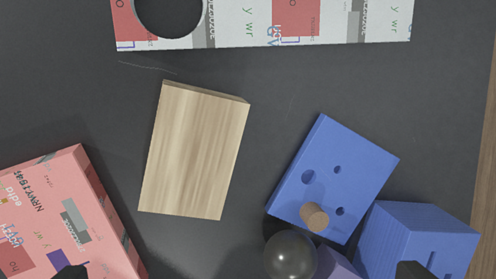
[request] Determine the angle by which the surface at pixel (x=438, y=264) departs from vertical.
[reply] about 90 degrees
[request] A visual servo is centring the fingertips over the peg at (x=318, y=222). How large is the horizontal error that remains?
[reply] about 10.4 centimetres
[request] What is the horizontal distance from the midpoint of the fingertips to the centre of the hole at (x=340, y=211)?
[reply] about 12.9 centimetres
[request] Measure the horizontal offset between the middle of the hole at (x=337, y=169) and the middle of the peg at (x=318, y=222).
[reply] about 4.1 centimetres
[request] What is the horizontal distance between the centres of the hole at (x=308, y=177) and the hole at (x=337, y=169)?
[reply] about 2.5 centimetres
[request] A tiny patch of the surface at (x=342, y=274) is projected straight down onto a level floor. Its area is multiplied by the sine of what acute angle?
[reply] about 90 degrees
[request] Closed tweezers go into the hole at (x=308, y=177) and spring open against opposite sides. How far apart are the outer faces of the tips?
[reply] about 1.3 centimetres
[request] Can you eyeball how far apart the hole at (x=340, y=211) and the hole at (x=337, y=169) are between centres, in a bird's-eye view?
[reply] about 3.8 centimetres
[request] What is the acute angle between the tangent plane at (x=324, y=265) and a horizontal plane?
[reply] about 90 degrees
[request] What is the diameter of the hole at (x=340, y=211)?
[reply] about 0.8 centimetres
